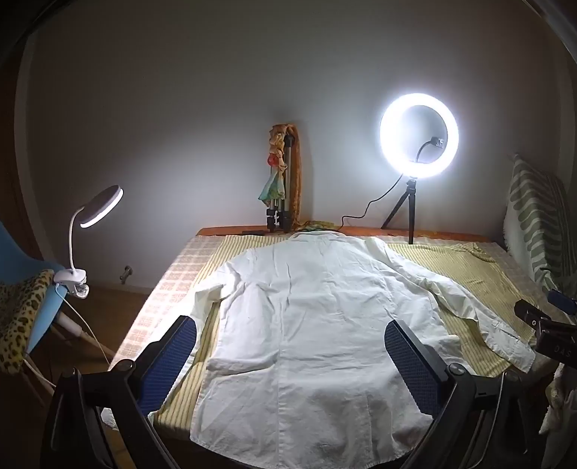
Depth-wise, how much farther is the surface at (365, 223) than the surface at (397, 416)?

about 0.536 m

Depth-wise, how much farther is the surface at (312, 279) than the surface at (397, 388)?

about 0.245 m

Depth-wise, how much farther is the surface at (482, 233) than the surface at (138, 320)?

about 0.339 m

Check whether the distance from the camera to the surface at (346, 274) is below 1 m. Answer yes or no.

yes

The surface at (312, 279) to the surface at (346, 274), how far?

about 0.081 m

